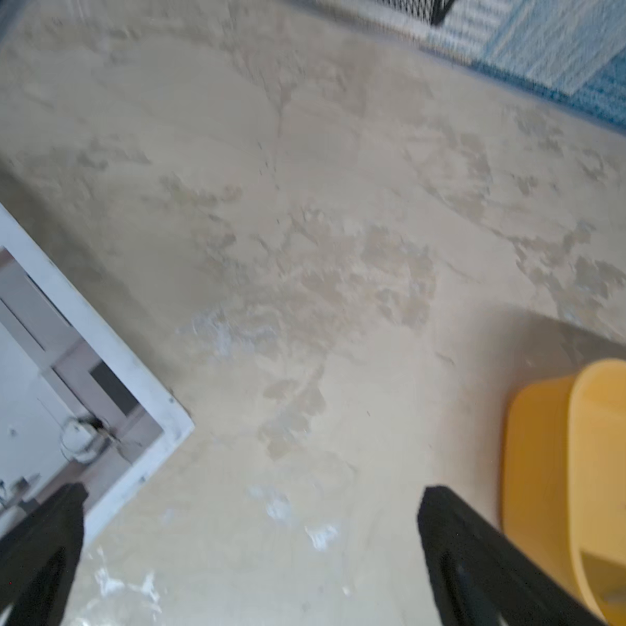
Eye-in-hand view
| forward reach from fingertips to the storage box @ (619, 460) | 0.145 metres |
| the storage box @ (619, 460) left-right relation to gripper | Right |
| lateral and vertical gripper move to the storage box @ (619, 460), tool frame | 0.303 metres to the right, 0.155 metres down |
